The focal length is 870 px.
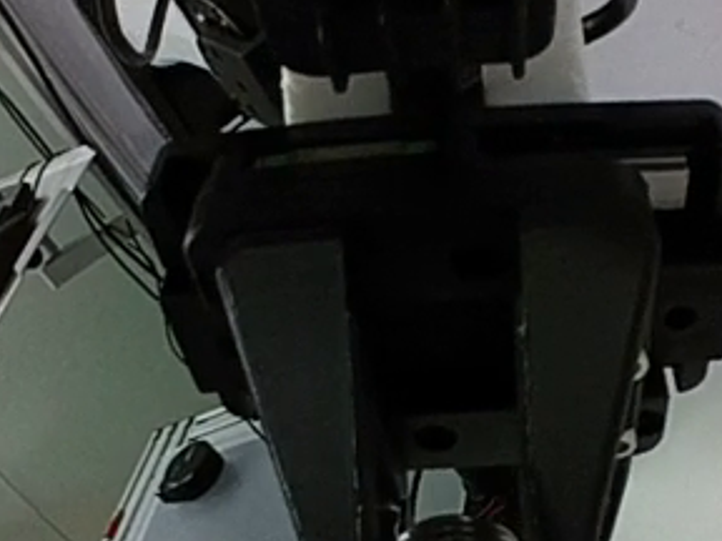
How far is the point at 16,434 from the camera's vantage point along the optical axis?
1.766 meters

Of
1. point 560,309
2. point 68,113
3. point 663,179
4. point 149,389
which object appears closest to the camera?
point 560,309

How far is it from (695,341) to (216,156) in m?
0.093

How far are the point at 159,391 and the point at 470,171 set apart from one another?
1558 mm

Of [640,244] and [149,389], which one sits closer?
[640,244]

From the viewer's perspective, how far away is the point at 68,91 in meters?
0.742

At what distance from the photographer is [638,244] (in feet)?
0.394

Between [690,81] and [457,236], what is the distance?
0.564 metres

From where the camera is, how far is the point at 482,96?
0.517 feet

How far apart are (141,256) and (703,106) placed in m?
0.772

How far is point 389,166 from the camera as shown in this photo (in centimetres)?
13.7

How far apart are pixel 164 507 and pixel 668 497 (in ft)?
1.901

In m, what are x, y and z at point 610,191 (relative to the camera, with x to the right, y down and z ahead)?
(0.037, -0.012, 0.126)

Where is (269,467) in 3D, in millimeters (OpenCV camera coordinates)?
(-96, 199, 868)

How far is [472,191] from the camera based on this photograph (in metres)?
0.129

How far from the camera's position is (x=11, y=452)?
179.9 cm

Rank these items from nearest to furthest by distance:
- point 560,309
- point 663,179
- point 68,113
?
point 560,309 → point 663,179 → point 68,113

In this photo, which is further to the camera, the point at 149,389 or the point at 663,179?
the point at 149,389

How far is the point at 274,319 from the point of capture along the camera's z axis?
123mm

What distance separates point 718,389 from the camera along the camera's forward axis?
611 mm

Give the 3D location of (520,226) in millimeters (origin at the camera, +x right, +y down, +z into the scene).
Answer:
(23, -6, 124)

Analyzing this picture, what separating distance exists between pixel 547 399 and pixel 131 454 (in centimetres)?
173.4

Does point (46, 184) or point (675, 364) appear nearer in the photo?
point (675, 364)
